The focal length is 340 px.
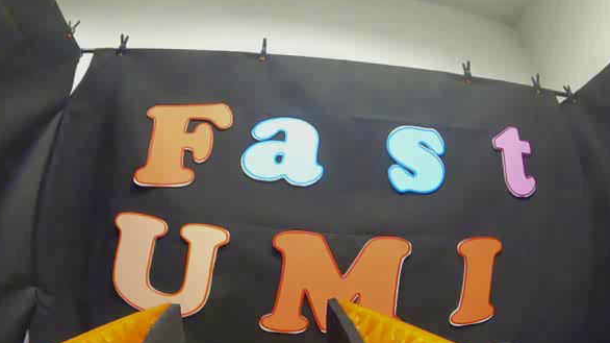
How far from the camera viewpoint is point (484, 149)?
749mm

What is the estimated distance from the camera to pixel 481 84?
32.33 inches

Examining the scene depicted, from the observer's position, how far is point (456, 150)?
2.442 feet

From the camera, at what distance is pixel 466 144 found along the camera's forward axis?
29.57 inches

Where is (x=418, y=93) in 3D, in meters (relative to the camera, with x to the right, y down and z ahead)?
(0.299, -0.218, 0.801)

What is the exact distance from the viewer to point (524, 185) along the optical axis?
69.7cm

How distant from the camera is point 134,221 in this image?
62.2 centimetres

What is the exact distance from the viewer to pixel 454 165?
729 millimetres

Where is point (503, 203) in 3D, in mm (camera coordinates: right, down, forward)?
(479, 99, 699)

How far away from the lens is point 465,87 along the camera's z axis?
81.8 centimetres

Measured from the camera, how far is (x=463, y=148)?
74.8 cm
